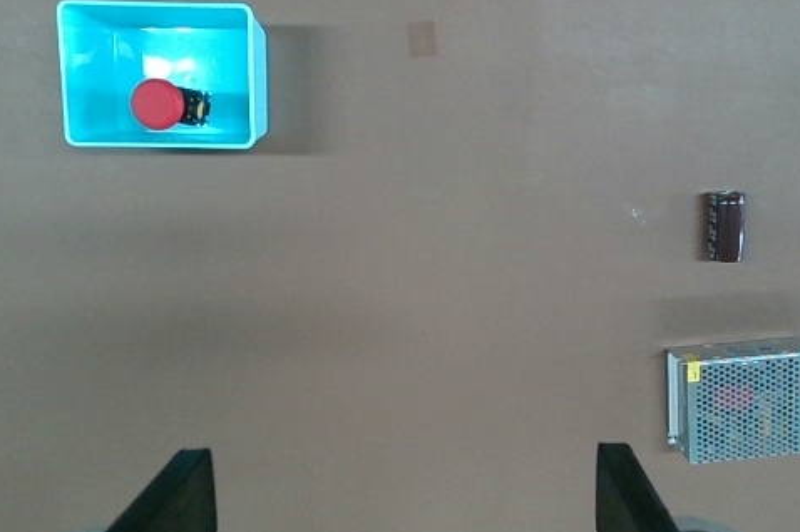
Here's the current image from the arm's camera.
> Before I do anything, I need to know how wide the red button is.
3.9 centimetres
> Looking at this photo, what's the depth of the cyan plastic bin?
55.0 centimetres
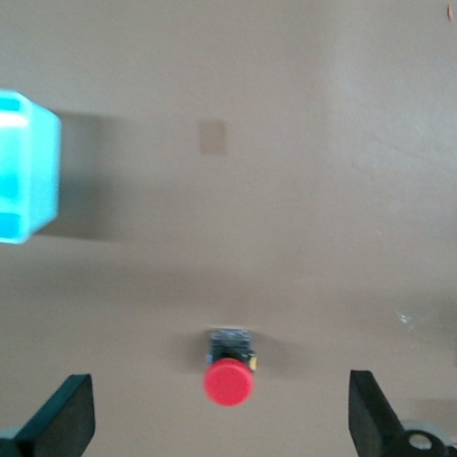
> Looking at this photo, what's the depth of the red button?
33.5 centimetres
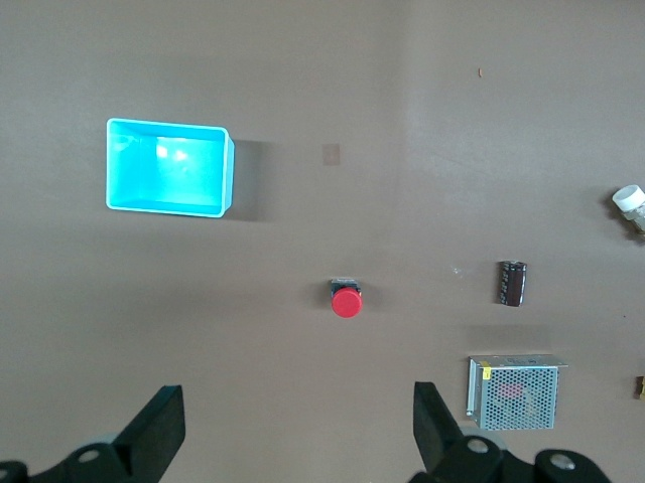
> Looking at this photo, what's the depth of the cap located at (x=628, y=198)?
53.0 centimetres
